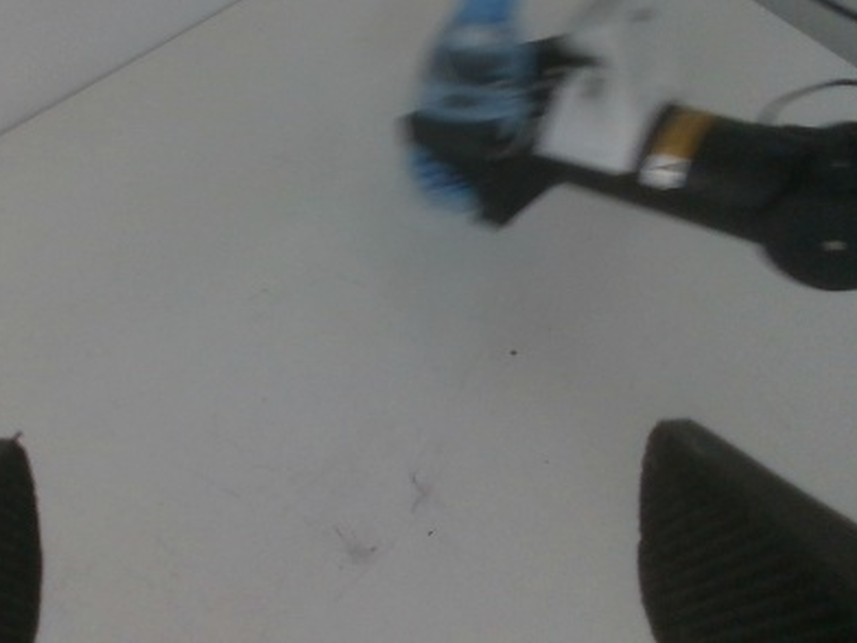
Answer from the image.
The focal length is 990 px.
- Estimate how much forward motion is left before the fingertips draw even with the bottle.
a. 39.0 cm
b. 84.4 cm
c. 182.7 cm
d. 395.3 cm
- a. 39.0 cm
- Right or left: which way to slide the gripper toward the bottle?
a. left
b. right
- b. right
